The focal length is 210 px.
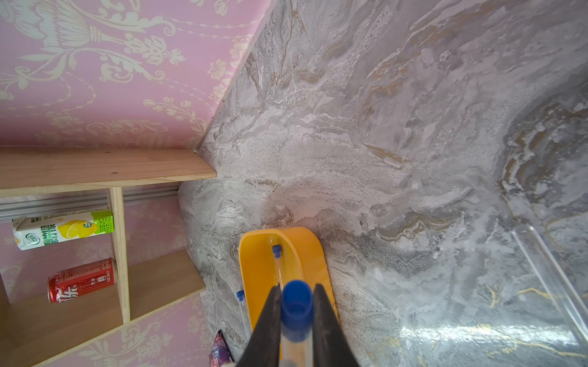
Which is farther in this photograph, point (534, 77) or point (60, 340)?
point (60, 340)

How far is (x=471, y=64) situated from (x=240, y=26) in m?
0.386

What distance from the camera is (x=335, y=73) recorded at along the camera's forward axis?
279mm

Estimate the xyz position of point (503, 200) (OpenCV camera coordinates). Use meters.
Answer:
(0.178, 0.016, 0.174)

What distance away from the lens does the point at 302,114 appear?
32.7 cm

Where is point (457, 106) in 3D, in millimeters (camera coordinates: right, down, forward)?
(152, -63, 191)

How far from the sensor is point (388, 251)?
0.248 meters

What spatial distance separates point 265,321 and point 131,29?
0.464 meters

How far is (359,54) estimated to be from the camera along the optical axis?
0.253 m

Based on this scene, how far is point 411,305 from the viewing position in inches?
9.23

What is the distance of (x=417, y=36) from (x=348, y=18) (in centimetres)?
9.2

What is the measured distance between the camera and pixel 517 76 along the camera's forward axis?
6.42 inches

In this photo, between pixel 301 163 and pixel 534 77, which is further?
pixel 301 163

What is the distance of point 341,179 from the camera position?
0.286 m

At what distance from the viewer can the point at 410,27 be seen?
212 millimetres

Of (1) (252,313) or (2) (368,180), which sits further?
(1) (252,313)

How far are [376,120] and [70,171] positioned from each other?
0.565 m
